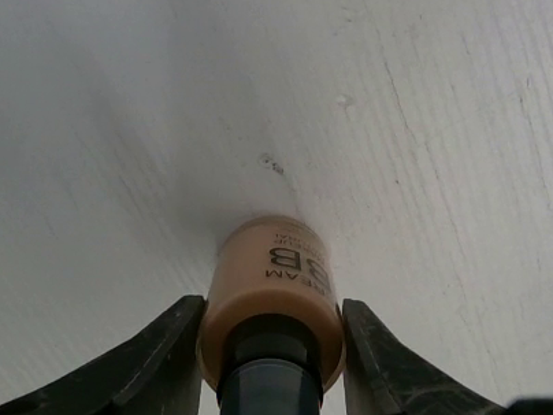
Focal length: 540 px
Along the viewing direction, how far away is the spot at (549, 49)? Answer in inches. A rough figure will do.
6 in.
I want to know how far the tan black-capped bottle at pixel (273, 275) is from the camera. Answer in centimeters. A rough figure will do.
13 cm.
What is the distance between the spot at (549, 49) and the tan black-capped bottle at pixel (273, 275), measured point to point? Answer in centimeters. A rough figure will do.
11 cm.
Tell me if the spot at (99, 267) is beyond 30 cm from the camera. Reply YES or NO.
NO.
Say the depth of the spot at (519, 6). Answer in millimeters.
153 mm.
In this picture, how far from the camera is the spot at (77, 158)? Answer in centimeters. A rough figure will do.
17 cm.
